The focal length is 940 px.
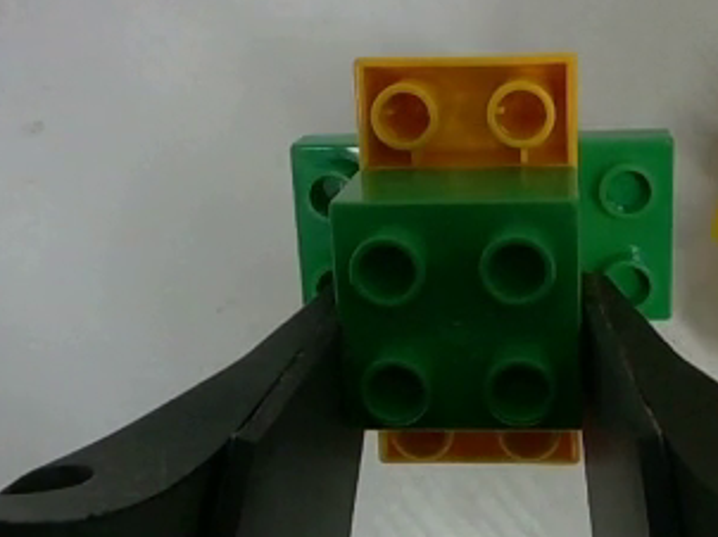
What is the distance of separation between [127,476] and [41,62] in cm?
17.0

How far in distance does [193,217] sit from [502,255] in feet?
0.381

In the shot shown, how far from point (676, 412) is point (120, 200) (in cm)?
16.1

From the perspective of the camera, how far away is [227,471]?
8.2 cm

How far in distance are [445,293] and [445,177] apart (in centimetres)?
1.8

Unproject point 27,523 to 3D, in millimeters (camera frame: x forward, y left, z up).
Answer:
(48, 15, -12)

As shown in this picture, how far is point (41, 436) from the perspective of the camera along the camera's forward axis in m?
0.230

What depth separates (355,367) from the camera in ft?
0.405

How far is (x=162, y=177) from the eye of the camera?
0.718 feet

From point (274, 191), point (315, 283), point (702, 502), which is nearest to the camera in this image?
point (702, 502)

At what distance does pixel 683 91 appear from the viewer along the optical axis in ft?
0.598

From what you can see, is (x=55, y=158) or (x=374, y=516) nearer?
(x=374, y=516)

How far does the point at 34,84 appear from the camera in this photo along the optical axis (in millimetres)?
228

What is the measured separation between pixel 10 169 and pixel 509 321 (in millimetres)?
154

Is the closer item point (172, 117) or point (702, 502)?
point (702, 502)

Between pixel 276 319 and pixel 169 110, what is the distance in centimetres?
5.3

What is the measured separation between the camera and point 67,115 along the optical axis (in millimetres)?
226

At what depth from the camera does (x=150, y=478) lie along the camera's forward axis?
0.080 m

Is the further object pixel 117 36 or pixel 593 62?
pixel 117 36

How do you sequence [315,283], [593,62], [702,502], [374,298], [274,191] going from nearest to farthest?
[702,502] < [374,298] < [315,283] < [593,62] < [274,191]

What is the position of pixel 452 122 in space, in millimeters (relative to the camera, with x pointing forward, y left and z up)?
(129, -13, 20)

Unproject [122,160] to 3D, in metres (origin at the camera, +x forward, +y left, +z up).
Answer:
(0.222, 0.053, 0.025)

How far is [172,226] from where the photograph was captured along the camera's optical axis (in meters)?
0.219
